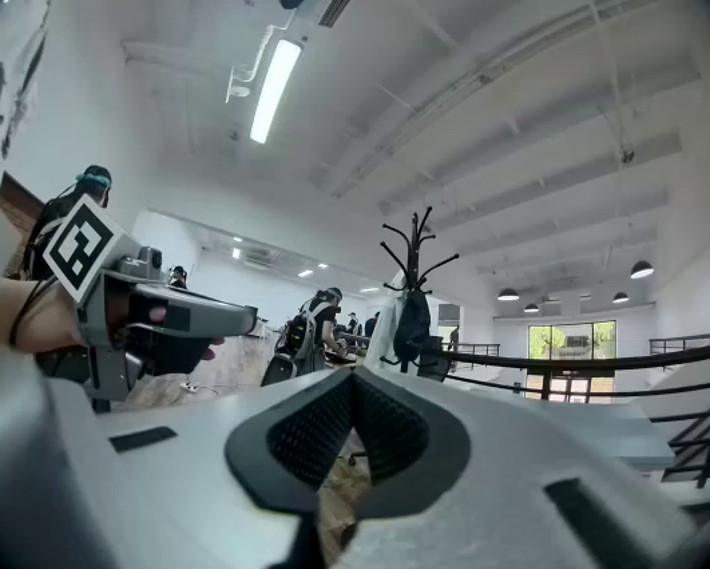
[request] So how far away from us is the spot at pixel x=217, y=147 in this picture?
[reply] about 2.32 m
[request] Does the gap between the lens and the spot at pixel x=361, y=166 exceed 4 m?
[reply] no
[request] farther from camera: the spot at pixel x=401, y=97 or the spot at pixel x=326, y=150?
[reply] the spot at pixel x=326, y=150
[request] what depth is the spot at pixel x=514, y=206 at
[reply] about 3.11 m
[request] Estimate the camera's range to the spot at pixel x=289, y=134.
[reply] about 2.28 m
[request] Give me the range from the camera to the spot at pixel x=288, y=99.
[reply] about 1.74 m
